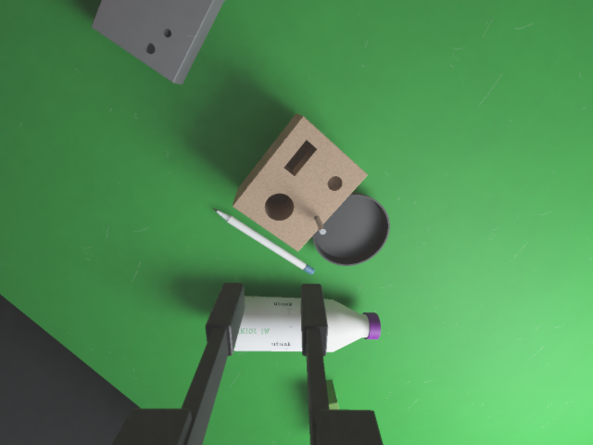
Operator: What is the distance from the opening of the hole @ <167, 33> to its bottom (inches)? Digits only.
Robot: 0.4
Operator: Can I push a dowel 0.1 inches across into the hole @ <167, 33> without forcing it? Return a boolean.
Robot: true
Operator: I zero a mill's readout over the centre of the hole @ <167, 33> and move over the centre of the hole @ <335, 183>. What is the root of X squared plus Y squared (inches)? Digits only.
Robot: 6.5
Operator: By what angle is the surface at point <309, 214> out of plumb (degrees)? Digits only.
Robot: 89
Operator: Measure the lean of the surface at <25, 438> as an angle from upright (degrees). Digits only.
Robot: 0
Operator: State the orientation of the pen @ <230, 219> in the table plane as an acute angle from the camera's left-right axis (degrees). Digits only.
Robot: 38
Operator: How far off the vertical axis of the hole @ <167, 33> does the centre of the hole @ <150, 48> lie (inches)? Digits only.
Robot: 0.7
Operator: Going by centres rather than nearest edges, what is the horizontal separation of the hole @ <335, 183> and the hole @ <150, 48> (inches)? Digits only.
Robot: 6.7
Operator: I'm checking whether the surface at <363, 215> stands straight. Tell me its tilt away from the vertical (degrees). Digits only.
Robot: 90
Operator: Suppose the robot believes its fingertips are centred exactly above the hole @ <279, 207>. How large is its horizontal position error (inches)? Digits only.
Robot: 0.4
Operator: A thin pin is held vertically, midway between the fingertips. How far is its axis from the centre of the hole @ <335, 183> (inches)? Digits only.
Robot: 2.3
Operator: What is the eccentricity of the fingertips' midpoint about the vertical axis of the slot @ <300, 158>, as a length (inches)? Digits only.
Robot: 2.0
